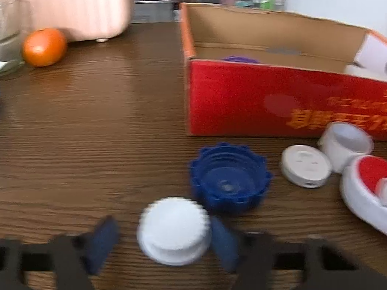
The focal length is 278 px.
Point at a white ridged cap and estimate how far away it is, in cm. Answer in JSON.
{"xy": [173, 231], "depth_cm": 14.5}
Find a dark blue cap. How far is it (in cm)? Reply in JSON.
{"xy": [230, 179], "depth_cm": 18.7}
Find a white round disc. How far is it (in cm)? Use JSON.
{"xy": [306, 165], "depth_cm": 19.5}
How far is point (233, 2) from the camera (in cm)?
217.7
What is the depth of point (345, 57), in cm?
38.7
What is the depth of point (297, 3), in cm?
148.4
